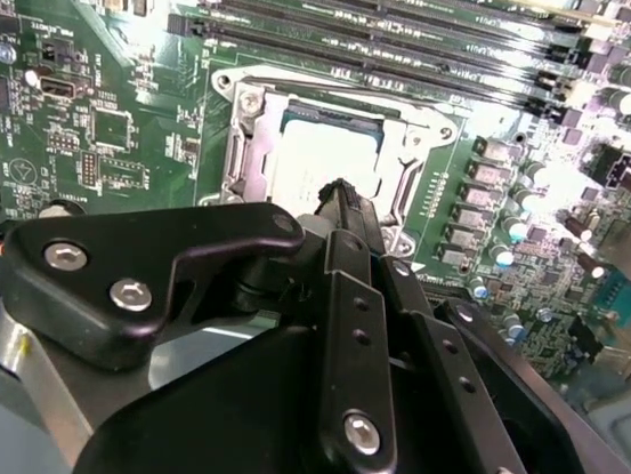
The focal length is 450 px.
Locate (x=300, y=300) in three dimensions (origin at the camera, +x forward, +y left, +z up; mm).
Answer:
(113, 4, -16)

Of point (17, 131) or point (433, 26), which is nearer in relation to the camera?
point (433, 26)

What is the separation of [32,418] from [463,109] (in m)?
0.178

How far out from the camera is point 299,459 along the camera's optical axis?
0.065 metres

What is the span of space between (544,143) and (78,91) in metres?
0.195

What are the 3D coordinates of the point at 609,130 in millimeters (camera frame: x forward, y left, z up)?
(192, -126, 45)

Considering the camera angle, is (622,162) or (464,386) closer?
(464,386)

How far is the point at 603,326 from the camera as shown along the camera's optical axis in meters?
0.229

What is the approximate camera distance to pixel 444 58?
0.585ft

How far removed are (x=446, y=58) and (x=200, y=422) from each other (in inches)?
6.47

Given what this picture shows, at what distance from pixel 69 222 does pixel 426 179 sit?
15.6 centimetres

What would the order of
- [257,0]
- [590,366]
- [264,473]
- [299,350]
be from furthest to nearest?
1. [590,366]
2. [257,0]
3. [299,350]
4. [264,473]

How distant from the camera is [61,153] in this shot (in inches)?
7.89

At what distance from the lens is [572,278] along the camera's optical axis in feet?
0.737

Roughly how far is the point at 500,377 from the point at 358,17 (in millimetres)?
136

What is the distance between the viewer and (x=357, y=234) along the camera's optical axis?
0.450 feet

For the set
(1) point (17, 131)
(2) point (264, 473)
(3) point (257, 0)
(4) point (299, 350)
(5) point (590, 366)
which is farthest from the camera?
(5) point (590, 366)

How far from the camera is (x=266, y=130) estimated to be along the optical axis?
0.615 feet

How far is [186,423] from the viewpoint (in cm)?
6.3

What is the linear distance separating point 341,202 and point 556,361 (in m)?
0.177

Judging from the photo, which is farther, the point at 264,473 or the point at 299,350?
the point at 299,350

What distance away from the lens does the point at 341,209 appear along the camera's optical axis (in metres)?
0.148

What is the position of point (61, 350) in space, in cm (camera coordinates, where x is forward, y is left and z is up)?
(7.1, 4.1, -1.8)
